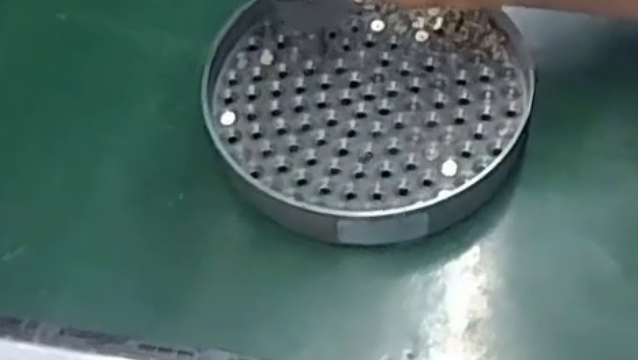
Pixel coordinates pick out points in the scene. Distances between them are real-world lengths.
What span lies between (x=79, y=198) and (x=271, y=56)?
0.284 feet

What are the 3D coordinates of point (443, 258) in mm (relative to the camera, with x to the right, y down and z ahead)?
(41, 26, 288)

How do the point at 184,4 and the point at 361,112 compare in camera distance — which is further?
the point at 184,4

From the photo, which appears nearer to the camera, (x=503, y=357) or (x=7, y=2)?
(x=503, y=357)

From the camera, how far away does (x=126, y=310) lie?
28.8 centimetres

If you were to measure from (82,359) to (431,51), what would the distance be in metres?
0.164

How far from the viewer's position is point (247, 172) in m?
0.304

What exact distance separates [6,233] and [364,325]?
128 mm

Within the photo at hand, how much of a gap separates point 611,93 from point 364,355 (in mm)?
137

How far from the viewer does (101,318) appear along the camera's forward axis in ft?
0.940

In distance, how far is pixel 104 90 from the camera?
343 mm

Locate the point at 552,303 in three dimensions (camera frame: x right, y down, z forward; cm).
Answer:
(7.5, 4.0, 27.6)

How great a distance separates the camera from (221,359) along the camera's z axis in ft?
0.823

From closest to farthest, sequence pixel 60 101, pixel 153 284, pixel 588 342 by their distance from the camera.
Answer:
pixel 588 342
pixel 153 284
pixel 60 101

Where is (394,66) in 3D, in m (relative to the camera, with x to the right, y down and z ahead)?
(0.028, -0.042, 0.324)

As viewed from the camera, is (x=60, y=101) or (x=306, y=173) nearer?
(x=306, y=173)

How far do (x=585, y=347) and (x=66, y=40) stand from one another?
22.8cm

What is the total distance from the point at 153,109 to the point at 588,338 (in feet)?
0.589

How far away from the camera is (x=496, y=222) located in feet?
0.952

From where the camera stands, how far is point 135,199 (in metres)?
0.318

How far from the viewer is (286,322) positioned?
28.3 cm

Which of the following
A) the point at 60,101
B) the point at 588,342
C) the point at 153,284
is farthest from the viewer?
the point at 60,101

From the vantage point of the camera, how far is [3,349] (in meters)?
0.259
